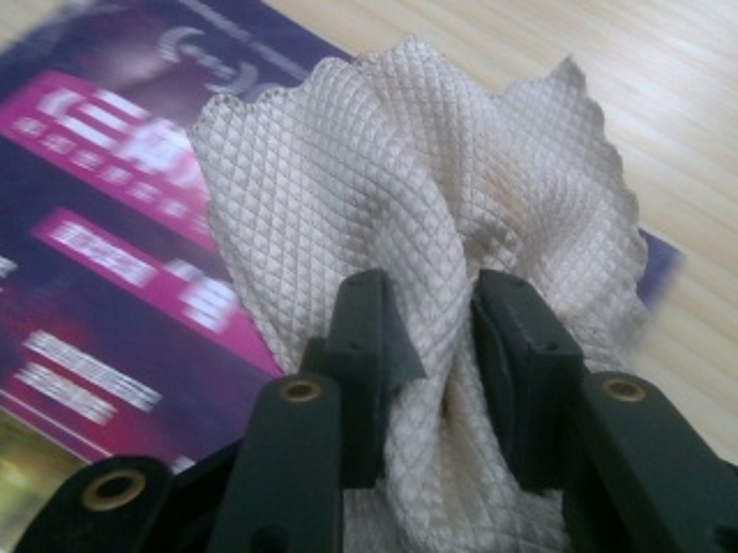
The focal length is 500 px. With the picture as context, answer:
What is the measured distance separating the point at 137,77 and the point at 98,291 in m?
0.067

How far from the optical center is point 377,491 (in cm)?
7.7

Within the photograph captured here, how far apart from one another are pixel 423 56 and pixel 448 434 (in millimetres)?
72

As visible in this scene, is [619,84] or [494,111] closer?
[494,111]

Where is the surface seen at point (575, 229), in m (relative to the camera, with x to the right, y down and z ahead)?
(0.041, -0.009, 0.098)

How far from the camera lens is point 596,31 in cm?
17.2

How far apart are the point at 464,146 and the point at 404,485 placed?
0.199 ft

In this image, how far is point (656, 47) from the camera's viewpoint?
169 mm

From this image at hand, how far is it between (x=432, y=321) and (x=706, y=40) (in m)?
0.168

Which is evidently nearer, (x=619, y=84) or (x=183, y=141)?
(x=183, y=141)

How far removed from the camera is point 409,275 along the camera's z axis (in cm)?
8.2

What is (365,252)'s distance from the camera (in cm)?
9.0

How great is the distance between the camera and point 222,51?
15.3cm

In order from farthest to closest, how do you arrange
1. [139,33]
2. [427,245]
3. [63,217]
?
[139,33] → [63,217] → [427,245]

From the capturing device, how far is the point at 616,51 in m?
0.167

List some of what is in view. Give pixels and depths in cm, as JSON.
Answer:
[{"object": "bunched cream waffle-weave cloth", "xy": [416, 173], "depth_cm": 8.6}, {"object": "cover", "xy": [70, 231], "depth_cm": 12.7}]

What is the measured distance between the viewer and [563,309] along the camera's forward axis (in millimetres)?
91

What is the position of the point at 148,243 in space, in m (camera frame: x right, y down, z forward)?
(-0.055, -0.008, 0.126)
